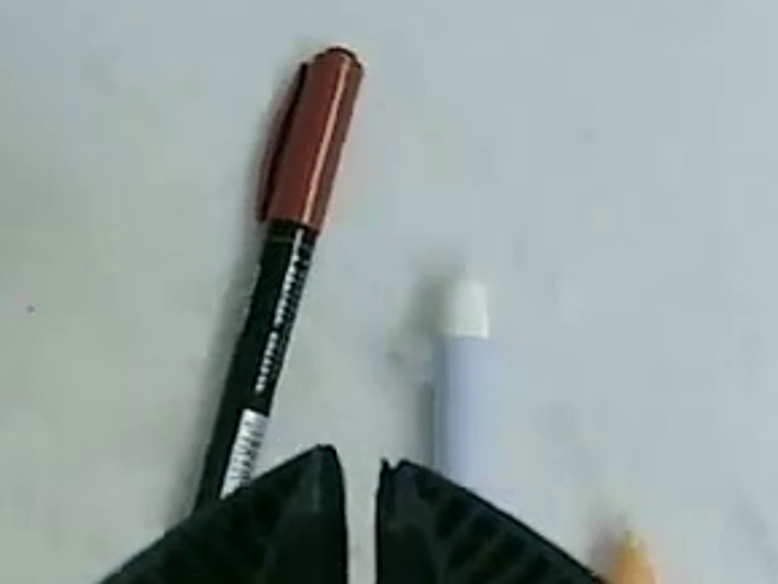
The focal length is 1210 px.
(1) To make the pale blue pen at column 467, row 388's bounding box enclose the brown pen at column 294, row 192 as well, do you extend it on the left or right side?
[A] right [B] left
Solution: [B]
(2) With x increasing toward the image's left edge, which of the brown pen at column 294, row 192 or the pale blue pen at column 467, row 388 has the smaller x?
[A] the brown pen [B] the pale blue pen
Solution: [B]
